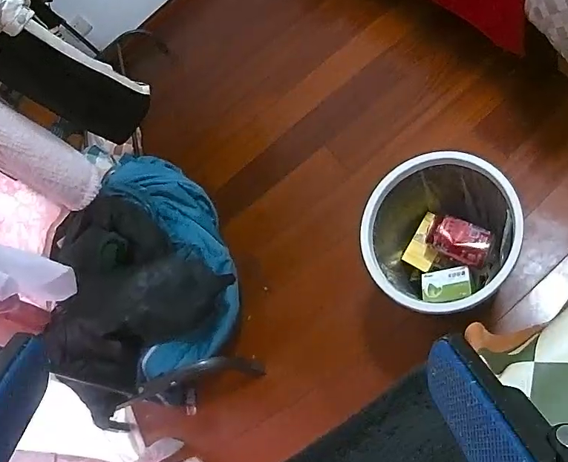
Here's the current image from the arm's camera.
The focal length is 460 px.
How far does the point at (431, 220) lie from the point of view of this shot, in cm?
I'd say 79.6 cm.
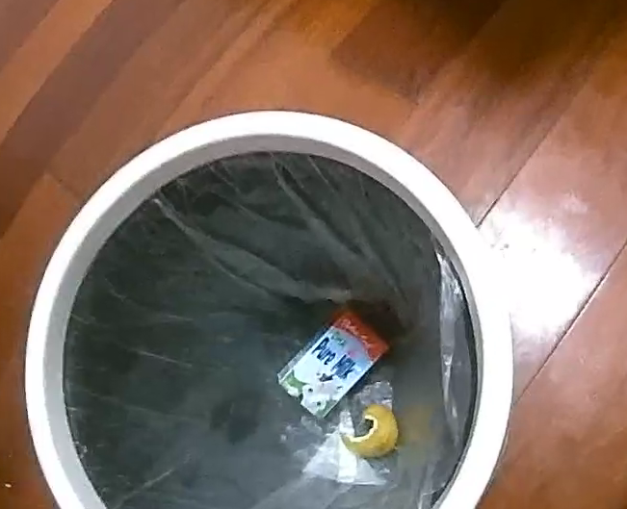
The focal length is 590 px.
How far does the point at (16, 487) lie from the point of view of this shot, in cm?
I'd say 60.4 cm.
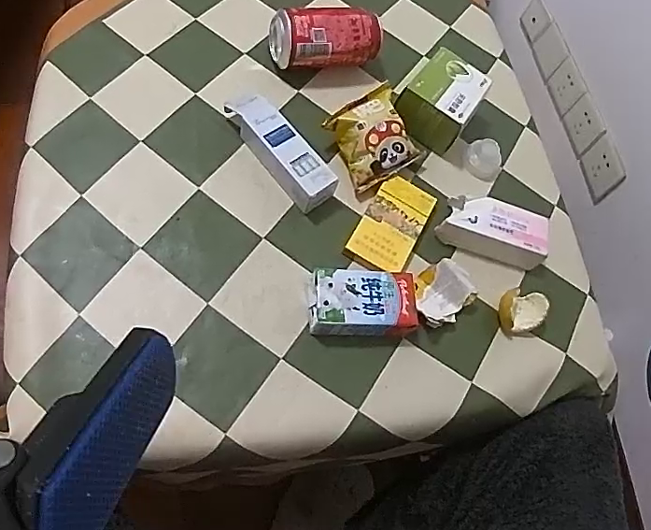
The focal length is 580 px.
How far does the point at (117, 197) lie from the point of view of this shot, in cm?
I'd say 49.7 cm.
